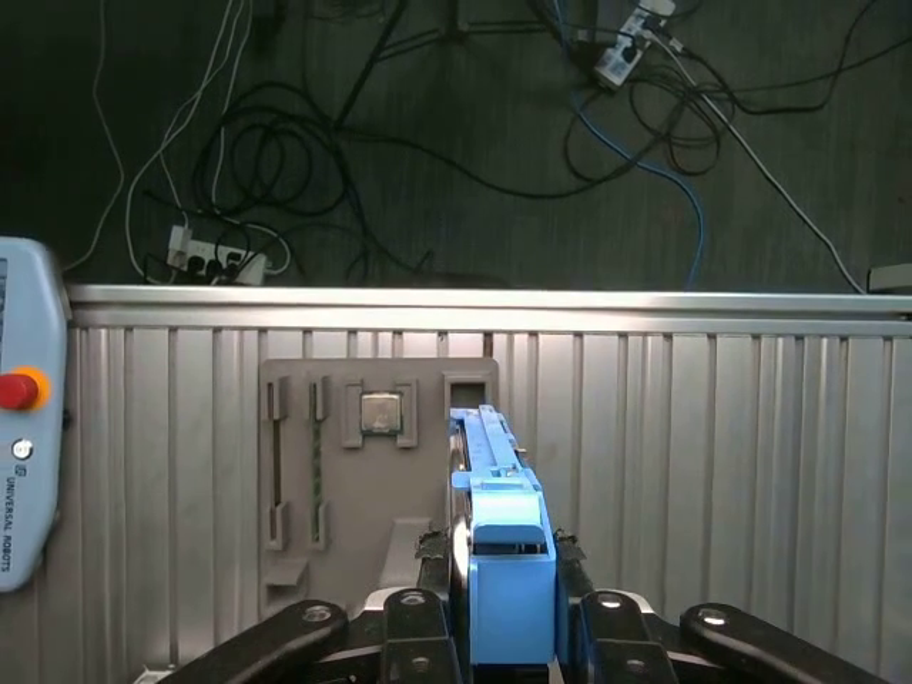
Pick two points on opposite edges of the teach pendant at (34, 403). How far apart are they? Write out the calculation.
True size ≈ 27.5 cm
Edge pixels: (34, 241), (34, 569)
Size in pixels = 569 - 241 = 328 px
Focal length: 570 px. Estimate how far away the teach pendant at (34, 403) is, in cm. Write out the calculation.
Depth = focal length × true size / size in pixels = 570 × 27.5 / 328 = 47.8 cm
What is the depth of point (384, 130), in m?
1.316
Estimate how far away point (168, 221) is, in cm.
132.6
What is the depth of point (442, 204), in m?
1.324
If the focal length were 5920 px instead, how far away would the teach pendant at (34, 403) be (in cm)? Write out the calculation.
Depth = focal length × true size / size in pixels = 5920 × 27.5 / 328 = 496.3 cm
